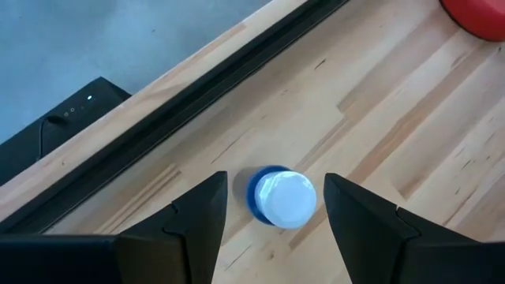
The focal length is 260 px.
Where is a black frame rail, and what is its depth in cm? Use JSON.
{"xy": [197, 102], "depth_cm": 20.4}
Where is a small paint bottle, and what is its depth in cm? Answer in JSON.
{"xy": [285, 199], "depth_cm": 11.9}
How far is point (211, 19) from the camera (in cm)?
111.6
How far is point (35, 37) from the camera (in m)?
0.977
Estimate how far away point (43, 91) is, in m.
0.961
